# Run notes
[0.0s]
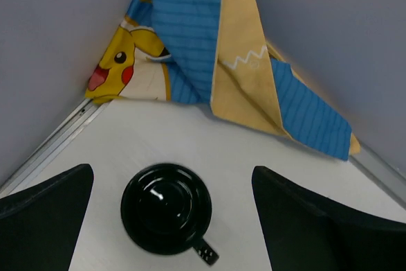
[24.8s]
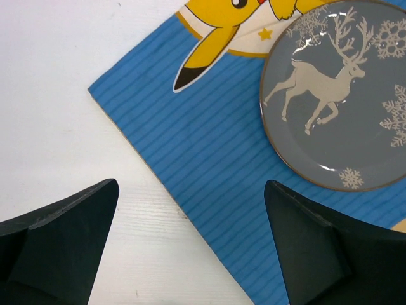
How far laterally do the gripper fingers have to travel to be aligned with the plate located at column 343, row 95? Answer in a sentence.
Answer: The side-to-side move that centers the gripper on the plate located at column 343, row 95 is 7 in right.
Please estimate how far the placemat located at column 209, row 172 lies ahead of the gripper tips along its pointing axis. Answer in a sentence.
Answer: The forward offset of the placemat located at column 209, row 172 from the gripper's fingertips along the gripper's pointing direction is 4 in.
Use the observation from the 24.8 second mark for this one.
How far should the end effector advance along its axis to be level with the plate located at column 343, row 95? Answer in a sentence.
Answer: Projected onto the approach axis, the distance from the fingertips to the plate located at column 343, row 95 comes to 6 in.
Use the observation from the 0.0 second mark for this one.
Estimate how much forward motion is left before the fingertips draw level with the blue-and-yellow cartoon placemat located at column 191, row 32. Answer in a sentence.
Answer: Only counting the approach direction, the blue-and-yellow cartoon placemat located at column 191, row 32 is forward of the fingertip plane by 8 in.
